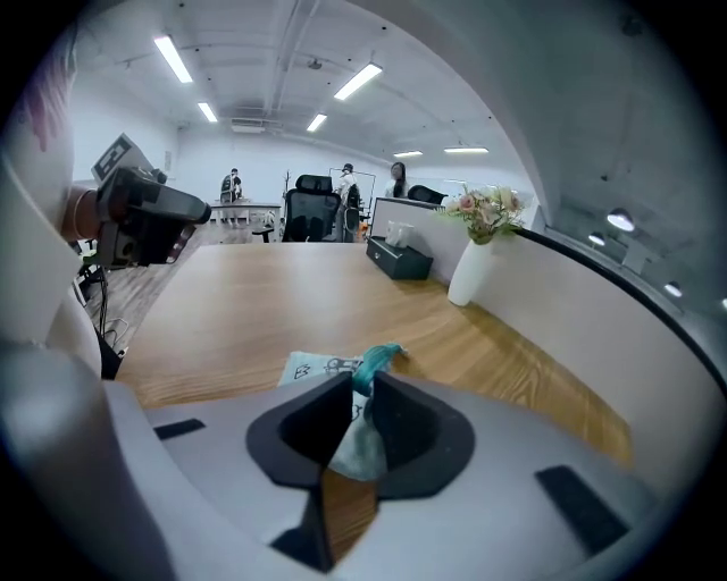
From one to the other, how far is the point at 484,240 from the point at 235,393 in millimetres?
538

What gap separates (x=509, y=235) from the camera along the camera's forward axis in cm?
34.8

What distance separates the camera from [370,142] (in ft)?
15.176

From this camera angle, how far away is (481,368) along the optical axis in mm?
247

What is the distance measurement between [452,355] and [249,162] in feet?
19.714

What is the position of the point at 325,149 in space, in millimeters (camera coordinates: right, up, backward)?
(-1159, 4232, -4369)

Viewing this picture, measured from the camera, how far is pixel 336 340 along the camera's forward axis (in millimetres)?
263

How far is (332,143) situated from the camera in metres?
4.364

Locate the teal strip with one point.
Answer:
[377, 359]

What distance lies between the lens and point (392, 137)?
13.842 feet

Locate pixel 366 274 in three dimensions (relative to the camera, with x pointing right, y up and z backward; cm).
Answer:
(1.0, 3.7, -52.1)

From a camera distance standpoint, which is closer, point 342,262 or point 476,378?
point 476,378

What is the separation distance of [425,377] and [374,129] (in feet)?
19.755

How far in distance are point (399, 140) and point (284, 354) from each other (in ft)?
20.492

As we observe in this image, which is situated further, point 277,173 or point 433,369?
point 277,173

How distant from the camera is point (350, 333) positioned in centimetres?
28.5

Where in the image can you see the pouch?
(320, 368)

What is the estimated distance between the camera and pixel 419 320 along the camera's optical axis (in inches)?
13.84

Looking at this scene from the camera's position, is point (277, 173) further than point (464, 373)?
Yes
